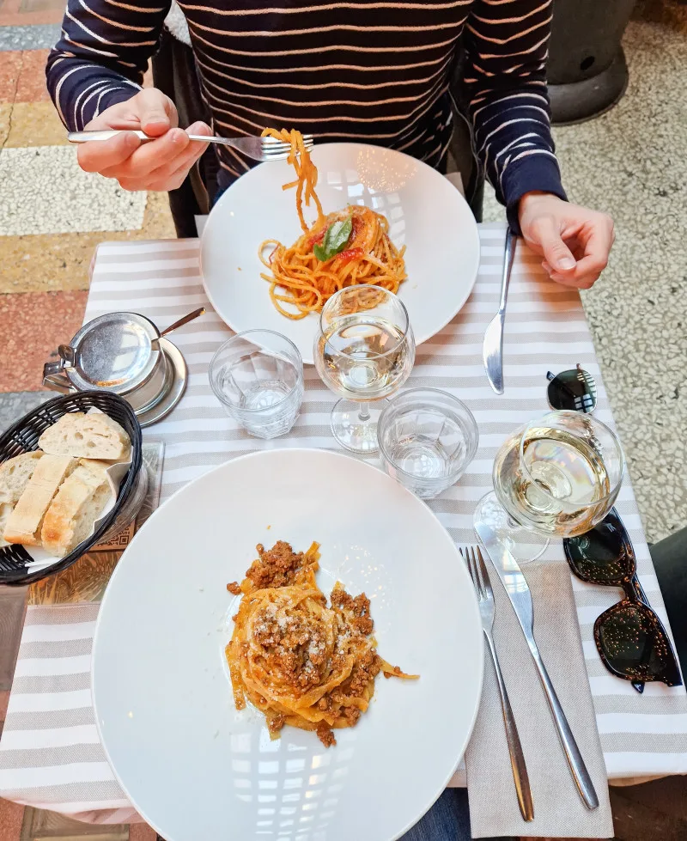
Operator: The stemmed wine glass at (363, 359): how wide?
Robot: It measures about 8.3 cm.
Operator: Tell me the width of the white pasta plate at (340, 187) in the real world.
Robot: It measures about 26.5 cm.
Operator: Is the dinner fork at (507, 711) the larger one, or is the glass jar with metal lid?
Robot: my pick is the dinner fork
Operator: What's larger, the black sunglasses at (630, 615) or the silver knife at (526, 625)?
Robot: Going with the silver knife.
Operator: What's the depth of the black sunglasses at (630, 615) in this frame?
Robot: I'd estimate 64.5 cm.
